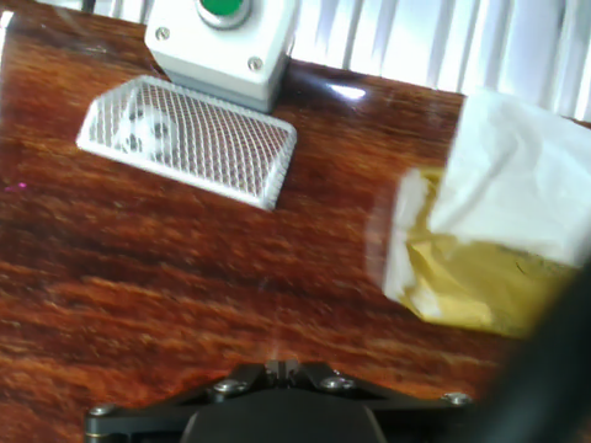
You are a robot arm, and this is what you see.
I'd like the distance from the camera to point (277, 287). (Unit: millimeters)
About 373 millimetres
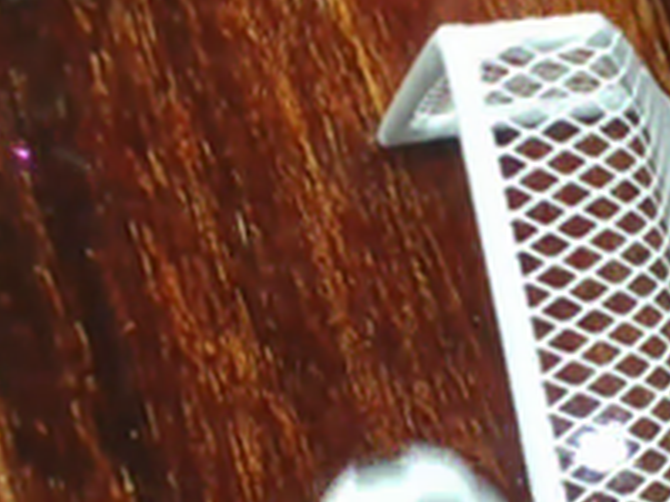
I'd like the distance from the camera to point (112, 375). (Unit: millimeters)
About 276 millimetres
